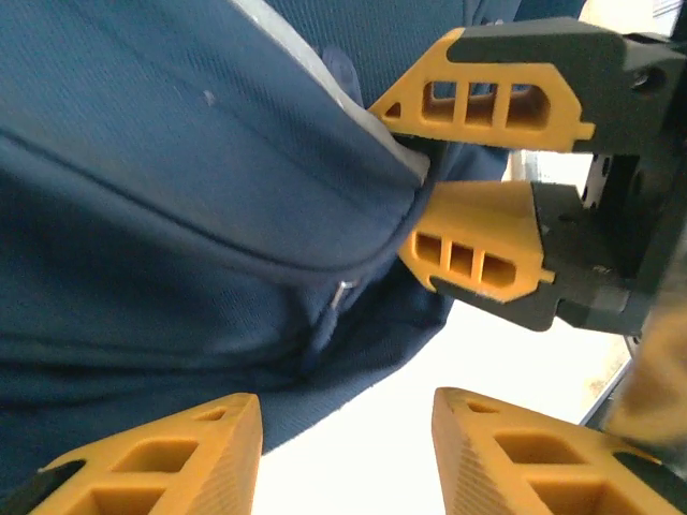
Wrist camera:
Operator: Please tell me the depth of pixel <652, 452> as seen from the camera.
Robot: The depth is 6.1 centimeters.
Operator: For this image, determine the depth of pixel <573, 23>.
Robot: Pixel <573, 23> sits about 9.4 centimeters away.
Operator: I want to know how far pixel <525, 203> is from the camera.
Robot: 14.0 centimeters from the camera.
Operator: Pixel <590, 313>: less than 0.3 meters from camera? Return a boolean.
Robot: true
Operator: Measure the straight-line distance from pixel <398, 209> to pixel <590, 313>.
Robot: 6.1 centimeters
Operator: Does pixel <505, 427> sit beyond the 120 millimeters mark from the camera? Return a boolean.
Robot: false
